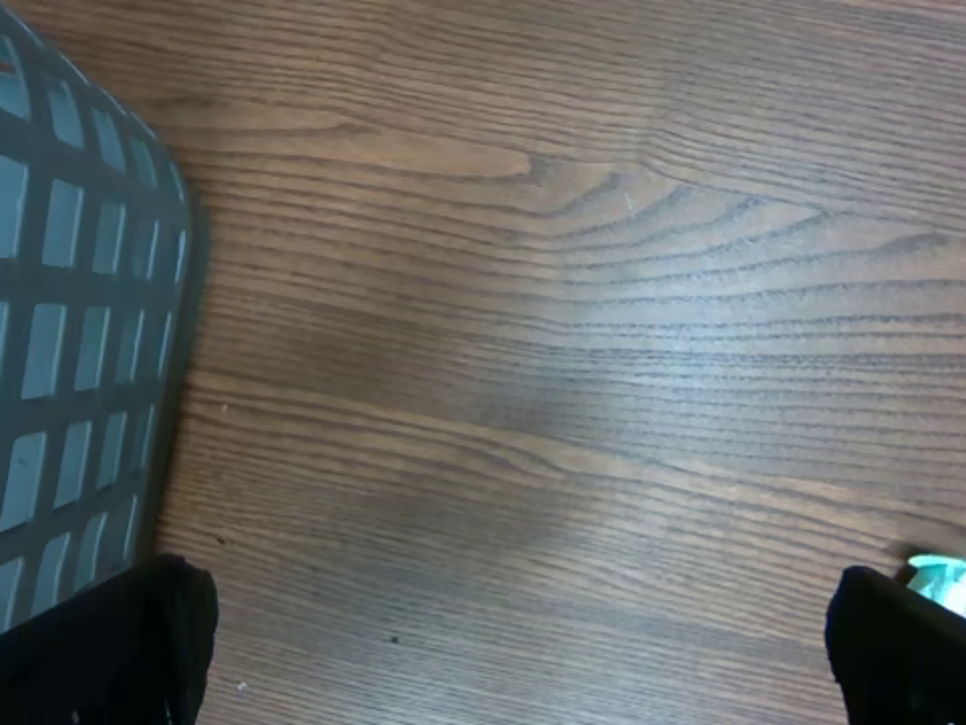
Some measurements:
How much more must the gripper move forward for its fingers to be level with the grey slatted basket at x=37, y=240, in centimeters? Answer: 9.2
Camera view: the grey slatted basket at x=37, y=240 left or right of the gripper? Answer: left
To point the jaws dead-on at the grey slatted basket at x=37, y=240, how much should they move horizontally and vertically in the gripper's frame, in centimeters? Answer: 12.1 to the left, 2.8 up
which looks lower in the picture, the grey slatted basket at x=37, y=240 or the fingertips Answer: the fingertips
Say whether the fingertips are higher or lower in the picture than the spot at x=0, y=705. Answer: higher
